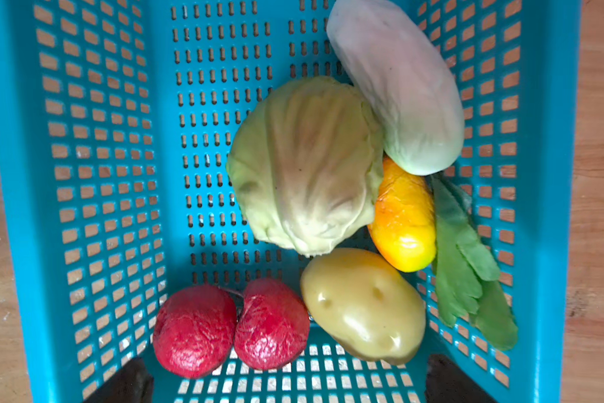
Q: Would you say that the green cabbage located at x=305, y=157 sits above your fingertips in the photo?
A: yes
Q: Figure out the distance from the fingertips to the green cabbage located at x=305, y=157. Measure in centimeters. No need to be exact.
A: 9
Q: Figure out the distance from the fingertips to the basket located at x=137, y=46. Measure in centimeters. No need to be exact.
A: 22
